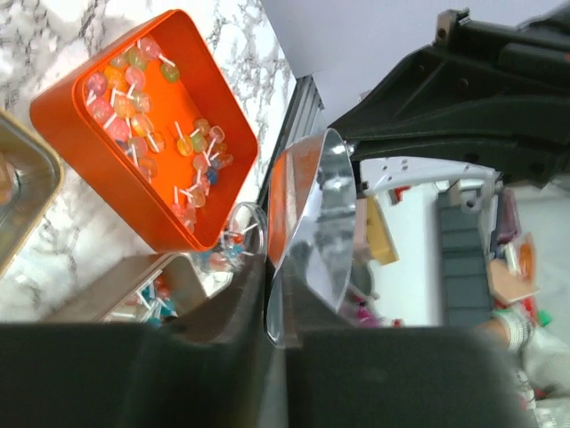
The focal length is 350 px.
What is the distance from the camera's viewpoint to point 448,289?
2290mm

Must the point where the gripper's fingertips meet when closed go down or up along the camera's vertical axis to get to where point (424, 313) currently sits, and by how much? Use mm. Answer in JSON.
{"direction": "down", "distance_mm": 598}

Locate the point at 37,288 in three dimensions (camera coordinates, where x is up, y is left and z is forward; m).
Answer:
(-0.052, 0.183, 0.253)

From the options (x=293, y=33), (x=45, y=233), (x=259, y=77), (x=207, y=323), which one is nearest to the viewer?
(x=207, y=323)

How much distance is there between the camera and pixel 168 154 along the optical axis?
384 mm

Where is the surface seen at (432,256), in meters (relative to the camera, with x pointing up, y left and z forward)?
(-0.269, -1.027, 2.461)

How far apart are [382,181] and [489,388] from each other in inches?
21.32

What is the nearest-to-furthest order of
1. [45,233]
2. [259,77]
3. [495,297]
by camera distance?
[45,233] < [259,77] < [495,297]

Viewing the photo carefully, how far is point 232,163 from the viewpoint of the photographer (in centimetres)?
46.1

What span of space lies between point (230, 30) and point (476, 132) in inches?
18.13

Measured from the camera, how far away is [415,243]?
8.398 ft

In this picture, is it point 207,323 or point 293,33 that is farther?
point 293,33

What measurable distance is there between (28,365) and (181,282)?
12.55 inches

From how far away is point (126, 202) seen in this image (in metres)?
0.306

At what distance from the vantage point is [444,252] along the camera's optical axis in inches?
96.18

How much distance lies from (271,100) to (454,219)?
2317 mm

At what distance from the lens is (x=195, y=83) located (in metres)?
0.410

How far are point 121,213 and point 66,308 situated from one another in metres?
0.093

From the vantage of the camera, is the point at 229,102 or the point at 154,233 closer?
the point at 154,233

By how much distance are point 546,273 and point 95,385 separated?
2.987 metres

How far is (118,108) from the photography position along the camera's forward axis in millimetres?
325

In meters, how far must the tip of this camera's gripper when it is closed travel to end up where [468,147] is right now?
0.131

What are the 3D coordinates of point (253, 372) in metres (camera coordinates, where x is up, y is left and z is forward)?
(-0.044, 0.010, 0.099)

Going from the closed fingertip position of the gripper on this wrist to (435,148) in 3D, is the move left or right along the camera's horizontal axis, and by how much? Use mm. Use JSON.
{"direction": "right", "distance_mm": 92}

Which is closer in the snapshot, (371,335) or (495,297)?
(371,335)

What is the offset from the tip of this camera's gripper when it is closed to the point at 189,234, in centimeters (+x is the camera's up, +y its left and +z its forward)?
(0.4, 8.4, 17.4)

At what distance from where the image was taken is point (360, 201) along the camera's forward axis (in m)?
0.963
